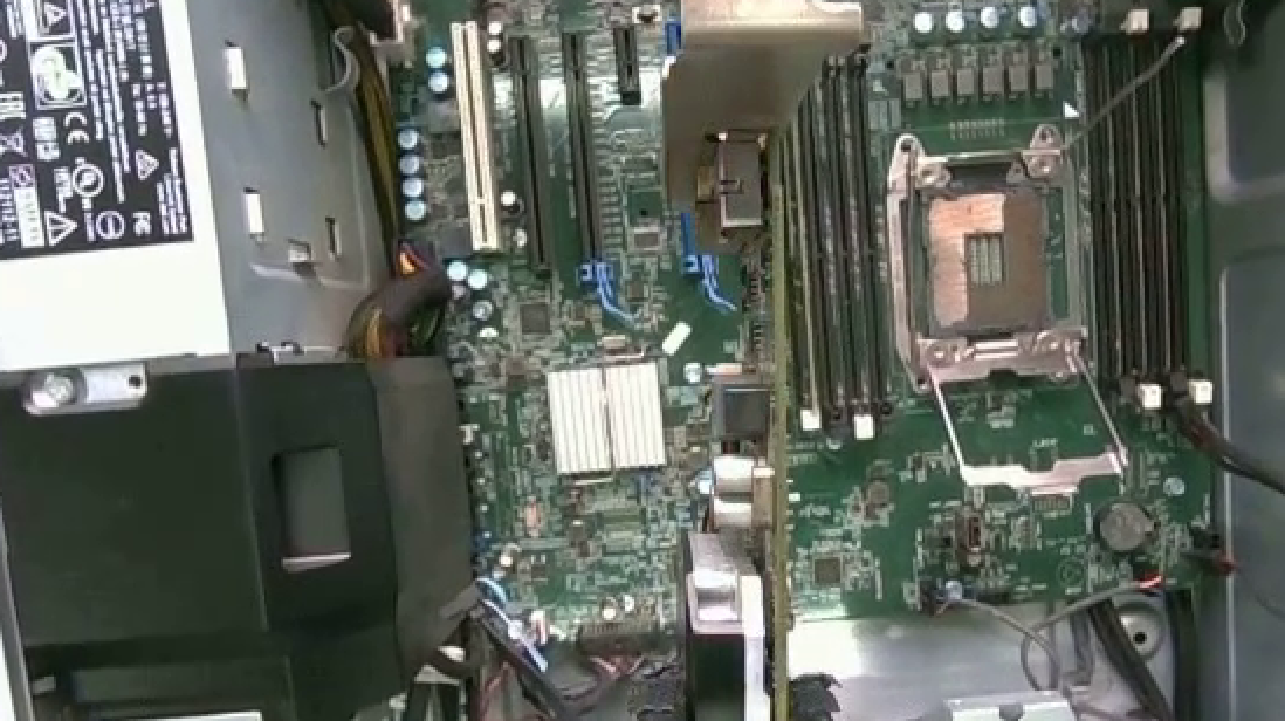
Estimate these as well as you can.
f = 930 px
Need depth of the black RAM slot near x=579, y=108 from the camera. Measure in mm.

About 363 mm.

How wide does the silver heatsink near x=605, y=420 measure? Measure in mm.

It's about 44 mm across.

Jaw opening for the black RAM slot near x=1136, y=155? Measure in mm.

roughly 37 mm

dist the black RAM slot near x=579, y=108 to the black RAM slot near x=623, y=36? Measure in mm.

Looks like 33 mm.

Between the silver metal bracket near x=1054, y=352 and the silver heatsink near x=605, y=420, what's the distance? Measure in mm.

roughly 184 mm

